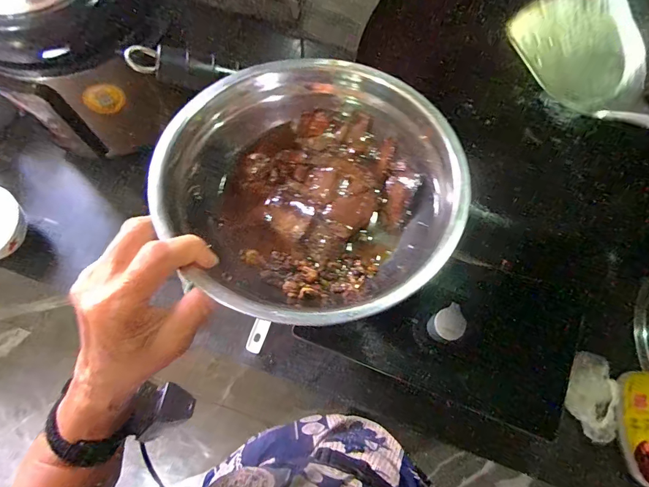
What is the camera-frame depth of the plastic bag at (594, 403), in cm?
55.0
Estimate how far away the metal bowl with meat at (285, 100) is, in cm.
27.5
